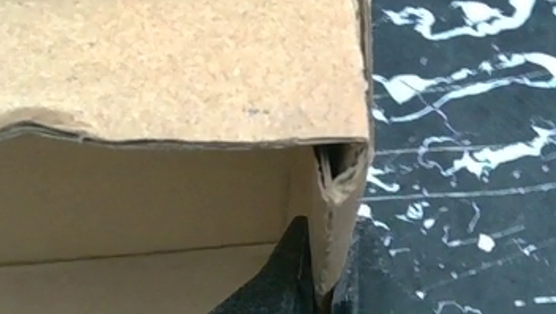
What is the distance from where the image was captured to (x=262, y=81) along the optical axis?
7.7 centimetres

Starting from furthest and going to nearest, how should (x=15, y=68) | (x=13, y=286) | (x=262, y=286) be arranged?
(x=13, y=286) → (x=262, y=286) → (x=15, y=68)

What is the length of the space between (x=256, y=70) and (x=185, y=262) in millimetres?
139

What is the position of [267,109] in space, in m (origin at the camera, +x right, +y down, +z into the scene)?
(-0.001, -0.005, 0.075)

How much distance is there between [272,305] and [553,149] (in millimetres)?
224

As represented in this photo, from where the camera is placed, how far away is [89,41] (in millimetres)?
79

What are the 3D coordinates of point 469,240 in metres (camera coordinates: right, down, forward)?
(0.075, 0.033, 0.260)

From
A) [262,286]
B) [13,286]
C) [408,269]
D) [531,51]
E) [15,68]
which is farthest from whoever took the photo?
[531,51]

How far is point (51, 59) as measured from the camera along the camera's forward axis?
0.258 feet

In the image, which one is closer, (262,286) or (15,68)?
(15,68)

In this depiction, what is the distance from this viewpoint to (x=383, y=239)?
0.858 feet

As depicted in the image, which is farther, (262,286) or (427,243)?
(427,243)

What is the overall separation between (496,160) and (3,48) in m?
0.236

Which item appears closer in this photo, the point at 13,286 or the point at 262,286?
the point at 262,286

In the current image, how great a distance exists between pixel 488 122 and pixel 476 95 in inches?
0.59

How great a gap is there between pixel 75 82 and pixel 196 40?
1.4 centimetres

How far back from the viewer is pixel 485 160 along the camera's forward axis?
28.0 centimetres

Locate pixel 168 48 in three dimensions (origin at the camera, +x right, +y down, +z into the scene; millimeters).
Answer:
(-12, -12, 79)

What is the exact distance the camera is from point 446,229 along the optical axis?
0.263 metres

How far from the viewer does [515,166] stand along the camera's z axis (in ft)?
0.913

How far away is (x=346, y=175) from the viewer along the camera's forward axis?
8.2 cm

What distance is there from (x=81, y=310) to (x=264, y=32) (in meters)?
0.147

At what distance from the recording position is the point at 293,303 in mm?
94
